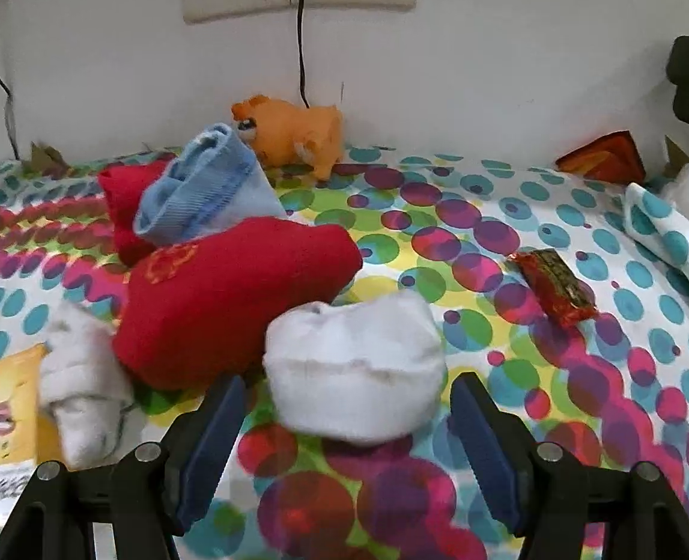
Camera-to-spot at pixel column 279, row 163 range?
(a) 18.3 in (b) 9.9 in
b
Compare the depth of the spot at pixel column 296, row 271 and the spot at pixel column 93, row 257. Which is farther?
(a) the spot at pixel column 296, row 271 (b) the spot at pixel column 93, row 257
b
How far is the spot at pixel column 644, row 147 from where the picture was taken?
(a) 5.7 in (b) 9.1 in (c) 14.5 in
b
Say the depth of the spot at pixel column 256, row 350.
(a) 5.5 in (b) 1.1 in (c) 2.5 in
a
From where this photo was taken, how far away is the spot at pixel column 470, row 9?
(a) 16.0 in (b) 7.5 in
b
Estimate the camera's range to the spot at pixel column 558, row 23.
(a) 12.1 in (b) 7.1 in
b
